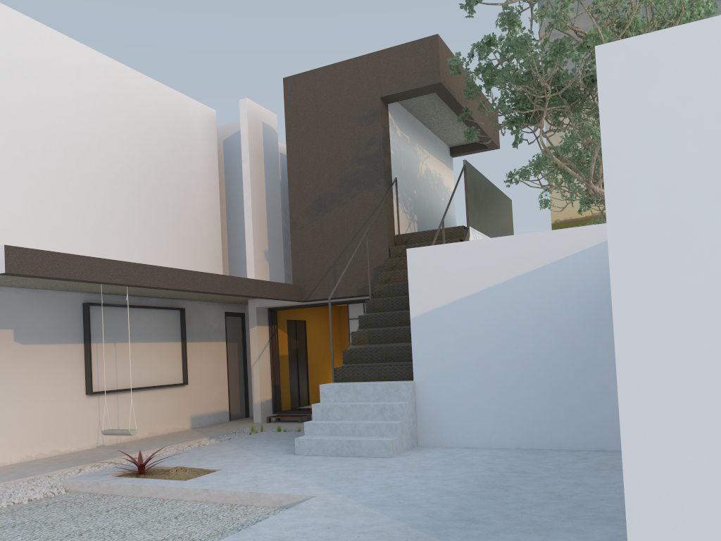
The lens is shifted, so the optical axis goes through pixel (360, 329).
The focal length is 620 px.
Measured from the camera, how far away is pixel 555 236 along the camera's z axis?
6379mm

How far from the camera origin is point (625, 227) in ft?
7.79

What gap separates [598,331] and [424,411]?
204cm

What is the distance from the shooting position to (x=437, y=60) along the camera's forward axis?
30.2 feet

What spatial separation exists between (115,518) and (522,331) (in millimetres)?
4238

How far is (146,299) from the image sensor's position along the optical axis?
9786 mm

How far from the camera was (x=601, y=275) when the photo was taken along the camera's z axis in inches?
243

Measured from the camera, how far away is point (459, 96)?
1004 cm

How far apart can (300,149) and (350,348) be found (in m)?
3.94

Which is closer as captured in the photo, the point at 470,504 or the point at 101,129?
the point at 470,504

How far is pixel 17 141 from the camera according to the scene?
7.96 metres

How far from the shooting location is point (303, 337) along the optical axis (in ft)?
40.7

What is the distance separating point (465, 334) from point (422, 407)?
3.14 ft

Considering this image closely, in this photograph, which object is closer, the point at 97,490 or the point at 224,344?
the point at 97,490

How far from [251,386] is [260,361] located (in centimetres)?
119

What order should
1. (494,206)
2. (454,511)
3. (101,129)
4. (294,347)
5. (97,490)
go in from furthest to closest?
(294,347)
(494,206)
(101,129)
(97,490)
(454,511)

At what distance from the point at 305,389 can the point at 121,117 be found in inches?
230

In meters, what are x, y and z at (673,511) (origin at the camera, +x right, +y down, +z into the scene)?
(1.15, 0.67, 2.29)

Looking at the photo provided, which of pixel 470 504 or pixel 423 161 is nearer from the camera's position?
pixel 470 504

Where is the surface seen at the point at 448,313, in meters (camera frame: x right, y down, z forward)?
(0.97, -0.18, 6.88)

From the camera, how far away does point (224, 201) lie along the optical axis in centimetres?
1235

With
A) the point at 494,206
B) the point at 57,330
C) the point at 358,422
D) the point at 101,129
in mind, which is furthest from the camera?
the point at 494,206

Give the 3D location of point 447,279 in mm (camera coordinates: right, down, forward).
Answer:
(964, -554, 6888)
